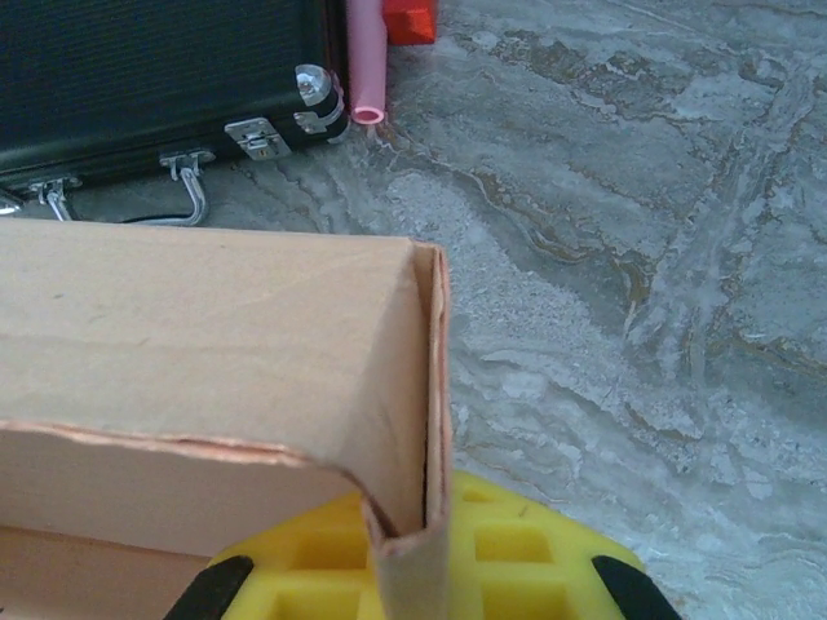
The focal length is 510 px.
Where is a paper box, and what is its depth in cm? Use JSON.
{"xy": [204, 384], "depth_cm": 6.2}
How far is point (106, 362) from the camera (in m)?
0.07
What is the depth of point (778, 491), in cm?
25.0
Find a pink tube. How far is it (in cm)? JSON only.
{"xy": [366, 25], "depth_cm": 31.5}
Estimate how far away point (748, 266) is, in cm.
27.5
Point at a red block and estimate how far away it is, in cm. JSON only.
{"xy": [408, 18], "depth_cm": 31.6}
